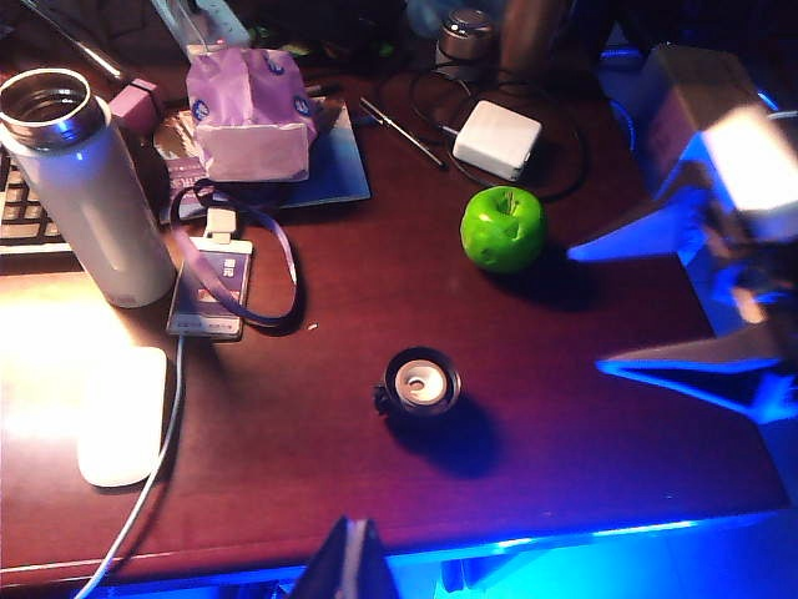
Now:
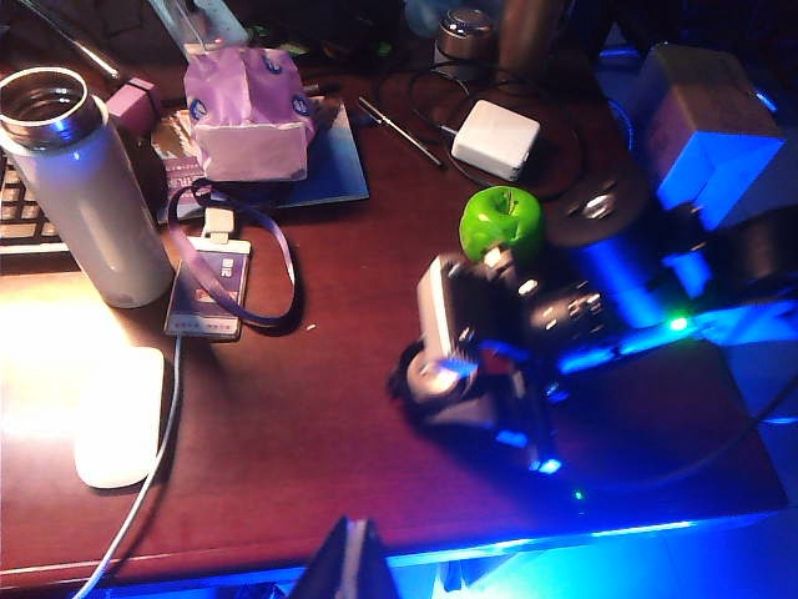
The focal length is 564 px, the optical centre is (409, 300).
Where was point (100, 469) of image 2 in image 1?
[102, 468]
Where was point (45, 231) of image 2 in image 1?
[48, 231]
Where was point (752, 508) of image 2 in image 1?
[753, 508]
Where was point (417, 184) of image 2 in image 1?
[418, 184]
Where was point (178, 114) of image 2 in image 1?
[181, 114]
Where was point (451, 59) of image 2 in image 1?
[452, 59]
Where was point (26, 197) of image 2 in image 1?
[30, 198]
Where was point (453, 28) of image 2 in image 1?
[454, 28]
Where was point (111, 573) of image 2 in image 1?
[114, 571]
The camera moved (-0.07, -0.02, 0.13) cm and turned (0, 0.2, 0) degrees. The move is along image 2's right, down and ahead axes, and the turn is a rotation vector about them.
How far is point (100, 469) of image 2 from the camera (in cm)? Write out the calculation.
In image 1: (102, 468)
Lens distortion: small
Corrected for the turn = (102, 468) rotated by (0, -0.2, 0) degrees = (99, 468)
Parallax in x = 99 - 100 = -1 px, too small to triangulate
Depth by eye ≈ 41.7 cm
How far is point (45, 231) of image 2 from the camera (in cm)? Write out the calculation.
In image 1: (48, 231)
Lens distortion: small
Corrected for the turn = (48, 231) rotated by (0, -0.2, 0) degrees = (45, 231)
Parallax in x = 45 - 45 = 0 px, too small to triangulate
Depth by eye ≈ 50.7 cm
